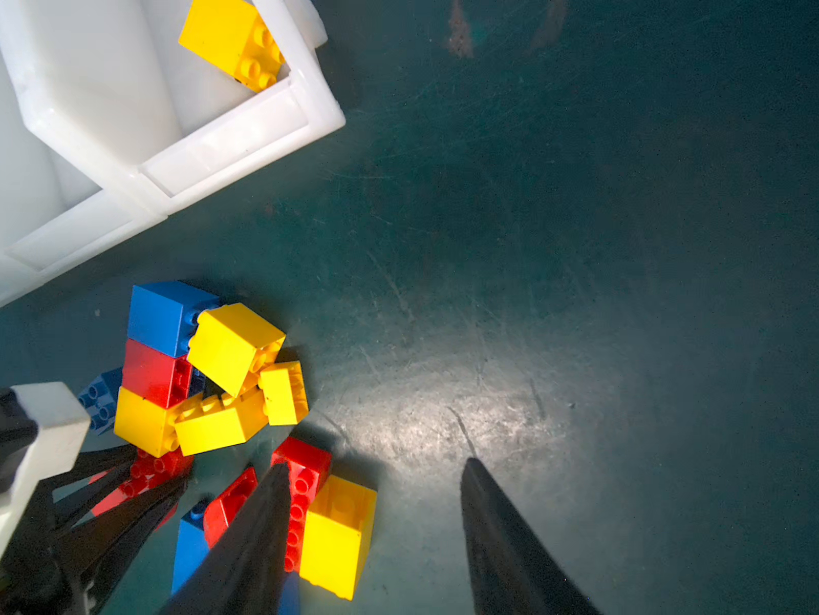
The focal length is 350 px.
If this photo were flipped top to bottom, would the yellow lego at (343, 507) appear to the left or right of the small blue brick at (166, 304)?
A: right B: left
A
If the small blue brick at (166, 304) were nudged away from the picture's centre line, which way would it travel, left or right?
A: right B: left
B
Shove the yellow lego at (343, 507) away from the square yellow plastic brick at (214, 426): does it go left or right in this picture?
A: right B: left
A
